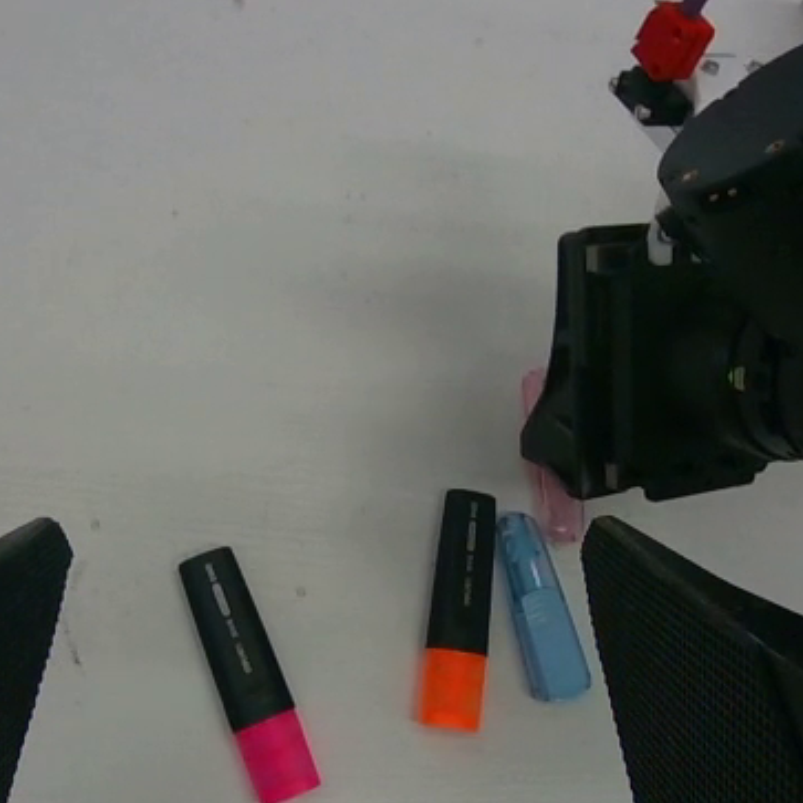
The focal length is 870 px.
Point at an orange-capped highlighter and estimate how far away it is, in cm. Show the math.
Position in the image: (459, 629)
Edges: (447, 727), (473, 492)
Apparent span = √((473 − 447)² + (727 − 492)²) = 236 px
Physical span ≈ 10.3 cm
Distance from the camera = focal length × physical span ÷ apparent span = 870 × 10.3 ÷ 236 = 38.0 cm
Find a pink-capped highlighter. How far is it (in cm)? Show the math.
Position in the image: (255, 700)
Edges: (203, 556), (292, 797)
Apparent span = √((292 − 203)² + (797 − 556)²) = 257 px
Physical span ≈ 10.2 cm
Distance from the camera = focal length × physical span ÷ apparent span = 870 × 10.2 ÷ 257 = 34.5 cm
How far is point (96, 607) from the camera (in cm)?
35.7
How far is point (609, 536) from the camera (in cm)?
13.8
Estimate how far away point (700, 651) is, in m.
0.101
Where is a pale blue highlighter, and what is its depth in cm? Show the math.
Position in the image: (556, 666)
Edges: (515, 513), (565, 699)
Apparent span = √((565 − 515)² + (699 − 513)²) = 193 px
Physical span ≈ 8.4 cm
Distance from the camera = focal length × physical span ÷ apparent span = 870 × 8.4 ÷ 193 = 37.9 cm
